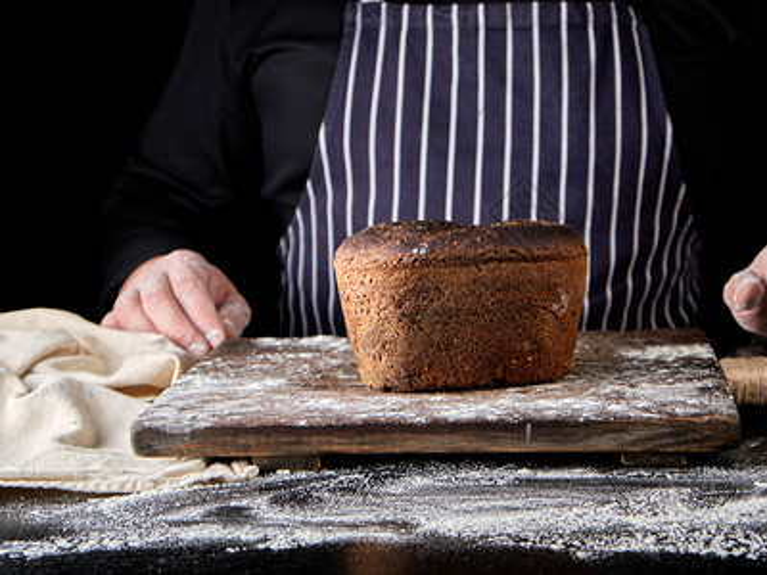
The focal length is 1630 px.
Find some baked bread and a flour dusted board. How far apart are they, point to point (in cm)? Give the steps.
Baked bread: at (461, 303), depth ≈ 114.5 cm
Flour dusted board: at (443, 422), depth ≈ 106.7 cm
Difference in the image plane ≈ 7.8 cm
Depth difference = 114.5 − 106.7 = 7.8 cm
Distance = √(difference in the image plane² + depth difference²) = √(7.8² + 7.8²) = 11.0 cm
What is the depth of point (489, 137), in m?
1.497
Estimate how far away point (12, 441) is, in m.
1.119
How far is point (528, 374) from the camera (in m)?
1.164
